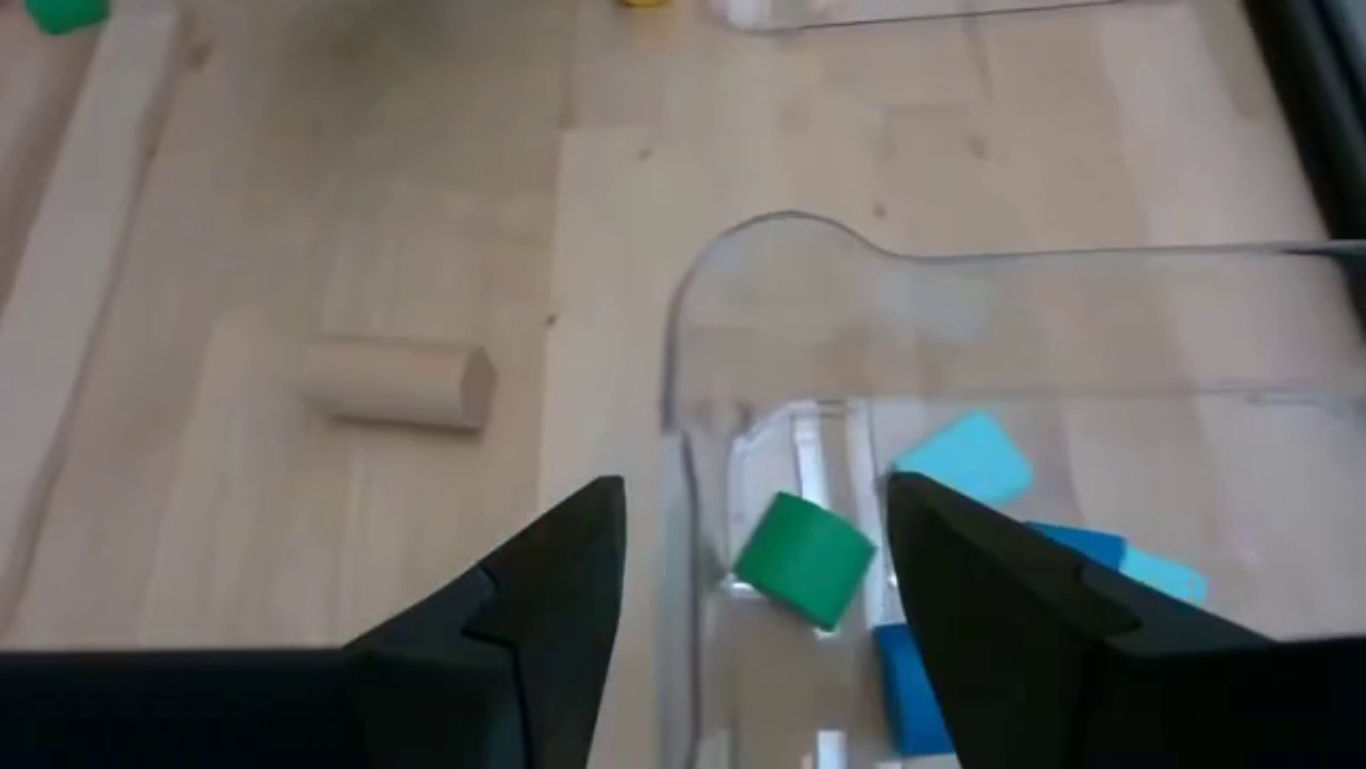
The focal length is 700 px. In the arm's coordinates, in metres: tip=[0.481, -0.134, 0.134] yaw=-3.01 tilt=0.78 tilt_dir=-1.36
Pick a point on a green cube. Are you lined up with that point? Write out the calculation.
Green cube: at (803, 562)
Spot straight below the gripper: (747, 607)
Gap right in the picture ≈ 0.018 m
Gap up in the picture ≈ 0.011 m
Picture right, in the arm's axes = (cos(yaw), sin(yaw)) = (cos(-3.01), sin(-3.01)) = (-0.991, -0.131)
Picture up, in the arm's axes = (-sin(yaw), cos(yaw)) = (0.131, -0.991)
Move = gap right × picture right + gap up × picture up = 0.018 × (-0.991, -0.131) + 0.011 × (0.131, -0.991) = (-0.016, -0.013) m
Goal = tip + move = (0.481, -0.134) + (-0.016, -0.013) = (0.465, -0.147) m
Length of the move = √((-0.016)² + (-0.013)²) = 0.021 m
Lined up (within 0.02 m)? 0.021 ≥ 0.02, so no
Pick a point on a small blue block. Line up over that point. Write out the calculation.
Small blue block: at (970, 458)
Spot straight below the gripper: (747, 607)
Gap right in the picture ≈ 0.072 m
Gap up in the picture ≈ 0.043 m
Picture right, in the arm's axes = (cos(yaw), sin(yaw)) = (cos(-3.01), sin(-3.01)) = (-0.991, -0.131)
Picture up, in the arm's axes = (-sin(yaw), cos(yaw)) = (0.131, -0.991)
Move = gap right × picture right + gap up × picture up = 0.072 × (-0.991, -0.131) + 0.043 × (0.131, -0.991) = (-0.066, -0.052) m
Goal = tip + move = (0.481, -0.134) + (-0.066, -0.052) = (0.415, -0.186) m
Length of the move = √((-0.066)² + (-0.052)²) = 0.084 m
Lined up before moving (within 0.02 m)? 0.084 ≥ 0.02, so no
